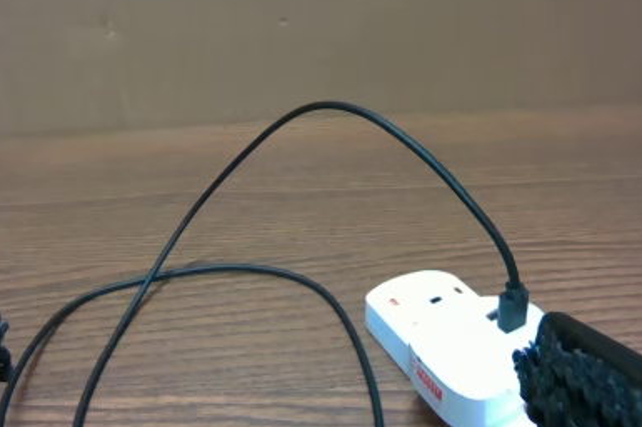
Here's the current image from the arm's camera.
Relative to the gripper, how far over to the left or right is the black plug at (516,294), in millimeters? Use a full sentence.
Compared with the fingertips, the black plug at (516,294) sits off to the side by 111 mm right.

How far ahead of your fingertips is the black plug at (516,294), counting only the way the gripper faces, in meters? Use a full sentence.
The black plug at (516,294) lies ahead of the gripper tips, along the gripper axis, by 0.125 m.

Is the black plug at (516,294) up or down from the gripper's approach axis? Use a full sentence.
In the gripper's own frame, pointing straight at the black plug at (516,294) requires the gripper to move down.

